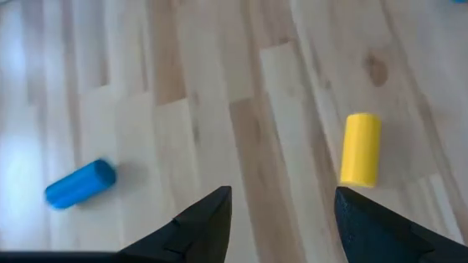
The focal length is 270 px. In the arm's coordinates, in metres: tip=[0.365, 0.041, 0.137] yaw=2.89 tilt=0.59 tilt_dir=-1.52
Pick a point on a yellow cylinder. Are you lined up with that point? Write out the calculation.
Yellow cylinder: at (362, 128)
Going straight down, the gripper lands at: (305, 207)
Offset right in the image ≈ 0.051 m
Offset up in the image ≈ 0.065 m
Image right, in the arm's axes = (cos(yaw), sin(yaw)) = (cos(2.89), sin(2.89)) = (-0.969, 0.249)
Image up, in the arm's axes = (-sin(yaw), cos(yaw)) = (-0.249, -0.969)
Move = offset right × image right + offset up × image up = 0.051 × (-0.969, 0.249) + 0.065 × (-0.249, -0.969) = (-0.066, -0.050) m
Goal = tip + move = (0.365, 0.041) + (-0.066, -0.050) = (0.299, -0.009) m
Distance to move = √((-0.066)² + (-0.050)²) = 0.083 m
Lined up (within 0.02 m)? 0.083 ≥ 0.02, so no
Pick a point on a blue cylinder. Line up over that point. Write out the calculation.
Blue cylinder: at (92, 178)
Going straight down, the gripper lands at: (305, 207)
Offset right in the image ≈ -0.208 m
Offset up in the image ≈ 0.028 m
Image right, in the arm's axes = (cos(yaw), sin(yaw)) = (cos(2.89), sin(2.89)) = (-0.969, 0.249)
Image up, in the arm's axes = (-sin(yaw), cos(yaw)) = (-0.249, -0.969)
Move = offset right × image right + offset up × image up = -0.208 × (-0.969, 0.249) + 0.028 × (-0.249, -0.969) = (0.195, -0.079) m
Goal = tip + move = (0.365, 0.041) + (0.195, -0.079) = (0.560, -0.038) m
Distance to move = √(0.195² + (-0.079)²) = 0.210 m
Lined up already (within 0.02 m)? 0.210 ≥ 0.02, so no
